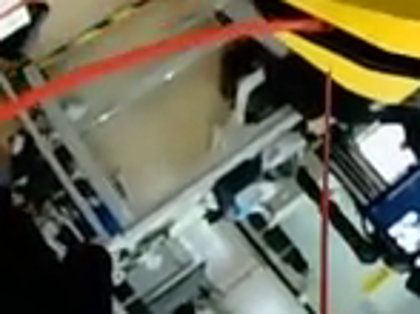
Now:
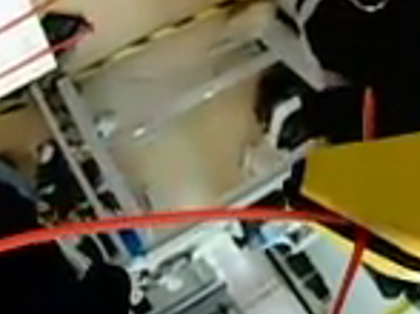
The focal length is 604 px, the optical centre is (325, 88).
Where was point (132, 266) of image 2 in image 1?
[112, 245]
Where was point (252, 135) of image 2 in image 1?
[219, 112]
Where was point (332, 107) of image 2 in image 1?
[295, 76]
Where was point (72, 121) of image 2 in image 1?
[41, 109]
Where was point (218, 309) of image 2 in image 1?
[200, 292]
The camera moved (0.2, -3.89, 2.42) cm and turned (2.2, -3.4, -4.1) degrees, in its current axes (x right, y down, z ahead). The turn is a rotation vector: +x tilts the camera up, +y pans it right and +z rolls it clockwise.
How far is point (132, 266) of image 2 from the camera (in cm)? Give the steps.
Same point in image 1: (112, 245)
Lens distortion: too large to triangulate
Depth ≈ 173.0 cm
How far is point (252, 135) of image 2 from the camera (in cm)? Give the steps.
Same point in image 1: (219, 112)
Lens distortion: small
Corrected for the turn = (219, 112) rotated by (-2.2, 3.4, 4.1) degrees = (253, 129)
Disparity in y = 129 − 135 = -6 px, too small to triangulate
Depth ≈ 390.7 cm
